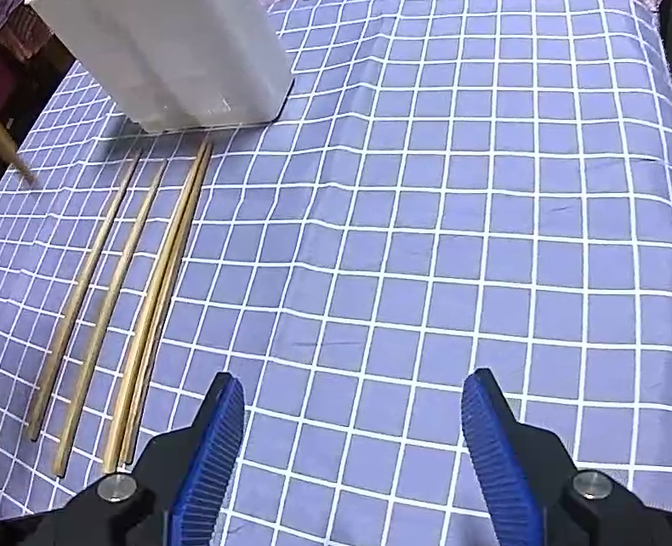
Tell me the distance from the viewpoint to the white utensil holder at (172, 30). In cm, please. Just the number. 28.4
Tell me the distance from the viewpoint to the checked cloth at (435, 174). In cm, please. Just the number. 29.0
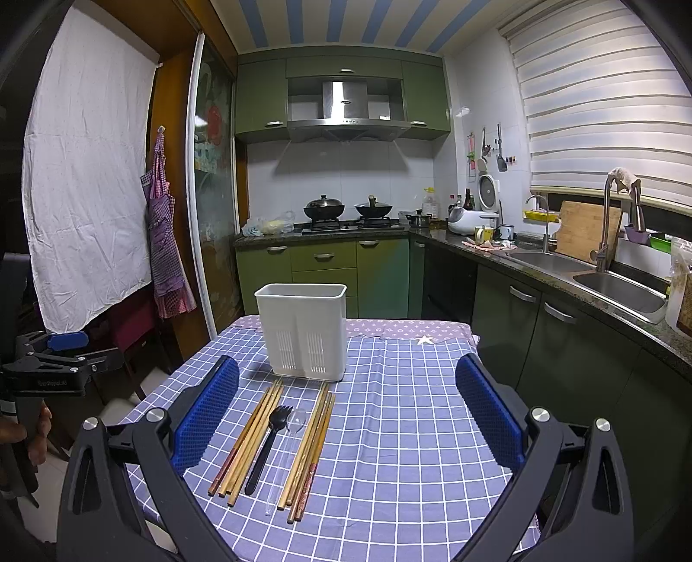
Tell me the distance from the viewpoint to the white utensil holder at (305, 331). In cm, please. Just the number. 41.4
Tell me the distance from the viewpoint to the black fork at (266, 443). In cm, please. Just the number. 30.2
